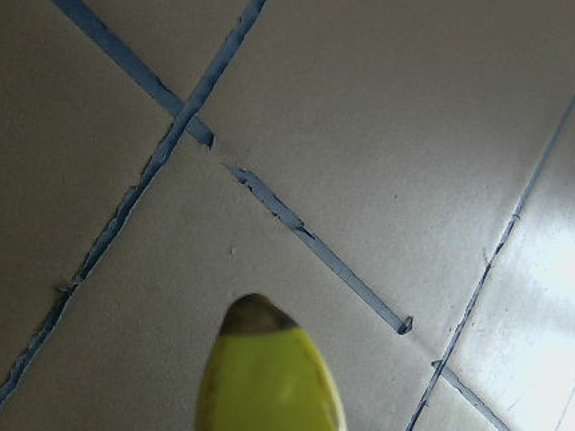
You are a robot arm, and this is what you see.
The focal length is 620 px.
Looking at this photo, is the spot at (472,320) or the spot at (334,156) farther from where the picture was taken? Answer in a sentence.
Ranking the spot at (472,320) and the spot at (334,156) by depth, the farther comes out as the spot at (472,320).
am i right that the spot at (399,316) is further from camera than the spot at (207,292)
yep
What's the depth of the spot at (28,288) in this frame? Answer in a sentence.
In this image, the depth of the spot at (28,288) is roughly 29.0 centimeters.
How far does the spot at (164,390) sit from the spot at (128,284)? Answer in a sentence.
The distance from the spot at (128,284) to the spot at (164,390) is 7.6 centimeters.
In the actual world, the spot at (399,316) is how far from the spot at (28,288)? Answer in a sentence.
The spot at (399,316) and the spot at (28,288) sit about 33.1 centimeters from each other.
Range to the spot at (164,390)? Answer in a sentence.
The spot at (164,390) lies at roughly 36.4 centimeters from the camera.
